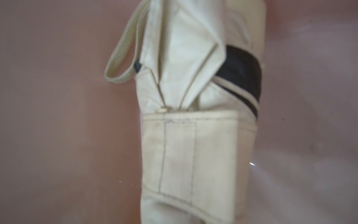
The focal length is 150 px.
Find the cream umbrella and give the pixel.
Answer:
[190, 150]

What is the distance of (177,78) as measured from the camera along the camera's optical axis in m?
0.060

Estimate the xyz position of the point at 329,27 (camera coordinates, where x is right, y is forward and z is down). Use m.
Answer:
(0.098, 0.101, -0.051)

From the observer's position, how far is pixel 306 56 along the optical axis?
0.354 ft

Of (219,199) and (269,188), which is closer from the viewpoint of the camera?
(219,199)

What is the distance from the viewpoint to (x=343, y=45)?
0.099m

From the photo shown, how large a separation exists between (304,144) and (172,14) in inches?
5.02

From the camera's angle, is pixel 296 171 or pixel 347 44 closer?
pixel 347 44

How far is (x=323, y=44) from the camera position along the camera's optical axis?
4.07 inches

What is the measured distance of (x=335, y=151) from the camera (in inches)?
4.22

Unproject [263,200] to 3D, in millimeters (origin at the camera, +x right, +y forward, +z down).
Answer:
(77, 134, 75)

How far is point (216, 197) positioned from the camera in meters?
0.060

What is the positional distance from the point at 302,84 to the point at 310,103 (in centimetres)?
1.5

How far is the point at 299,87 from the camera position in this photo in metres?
0.112

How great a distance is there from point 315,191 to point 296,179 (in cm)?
1.5

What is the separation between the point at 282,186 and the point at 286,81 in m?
0.081

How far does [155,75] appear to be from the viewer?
0.203 feet

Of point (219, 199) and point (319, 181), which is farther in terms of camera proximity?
point (319, 181)
